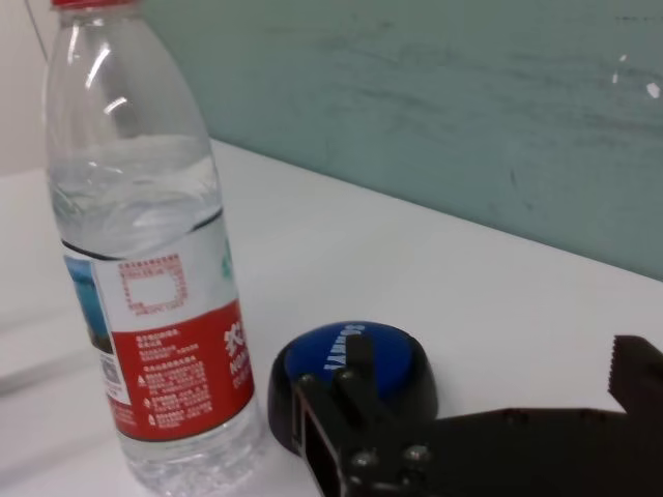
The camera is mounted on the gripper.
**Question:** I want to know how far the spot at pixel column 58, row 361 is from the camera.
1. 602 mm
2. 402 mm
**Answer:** 2

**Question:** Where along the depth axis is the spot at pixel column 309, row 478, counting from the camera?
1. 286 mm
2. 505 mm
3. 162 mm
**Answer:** 1

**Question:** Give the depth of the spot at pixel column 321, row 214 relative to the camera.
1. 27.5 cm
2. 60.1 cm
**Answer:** 2

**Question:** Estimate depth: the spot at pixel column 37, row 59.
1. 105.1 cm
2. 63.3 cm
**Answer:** 1

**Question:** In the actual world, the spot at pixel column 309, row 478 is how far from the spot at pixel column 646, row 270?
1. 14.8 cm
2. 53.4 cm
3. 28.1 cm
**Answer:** 3

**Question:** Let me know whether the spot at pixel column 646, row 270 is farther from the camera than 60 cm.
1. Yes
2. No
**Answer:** 2

